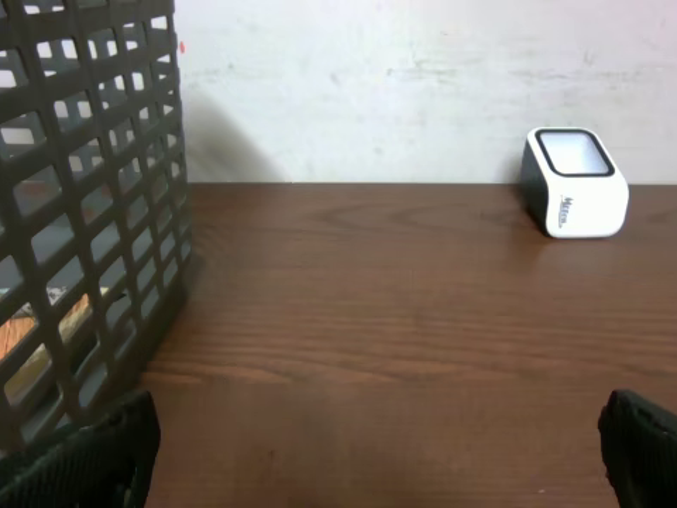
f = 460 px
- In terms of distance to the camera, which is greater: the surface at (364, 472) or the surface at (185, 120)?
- The surface at (185, 120).
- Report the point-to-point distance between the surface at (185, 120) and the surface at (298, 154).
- 139 millimetres.
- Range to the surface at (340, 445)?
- 277 millimetres.
